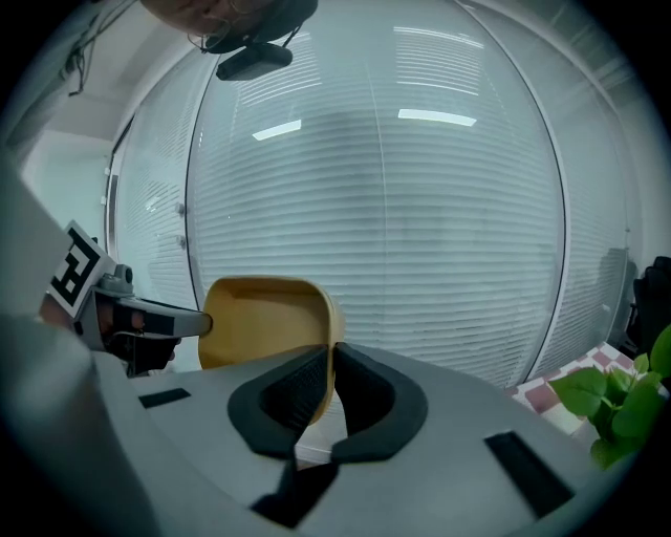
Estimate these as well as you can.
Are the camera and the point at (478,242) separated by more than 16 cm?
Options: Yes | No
Yes
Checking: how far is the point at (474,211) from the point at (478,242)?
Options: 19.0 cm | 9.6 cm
9.6 cm
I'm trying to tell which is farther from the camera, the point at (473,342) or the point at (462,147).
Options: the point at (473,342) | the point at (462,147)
the point at (473,342)
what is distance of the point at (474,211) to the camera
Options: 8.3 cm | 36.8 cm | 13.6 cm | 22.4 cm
36.8 cm
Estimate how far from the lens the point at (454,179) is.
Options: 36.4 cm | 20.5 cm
36.4 cm
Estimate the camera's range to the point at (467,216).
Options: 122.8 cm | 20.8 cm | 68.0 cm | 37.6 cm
37.6 cm
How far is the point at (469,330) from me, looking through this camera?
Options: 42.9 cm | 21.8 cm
42.9 cm
